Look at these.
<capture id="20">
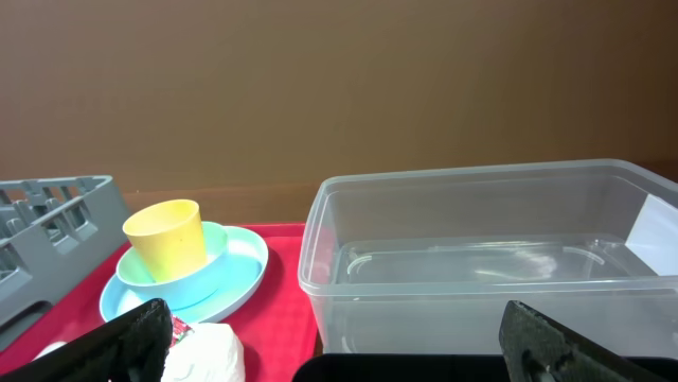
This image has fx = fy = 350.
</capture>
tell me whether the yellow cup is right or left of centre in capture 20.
left
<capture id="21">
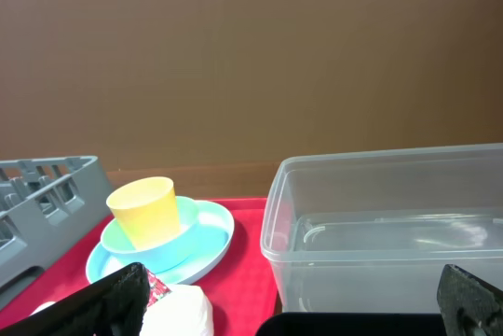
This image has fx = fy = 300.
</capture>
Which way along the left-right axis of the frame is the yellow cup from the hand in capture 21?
left
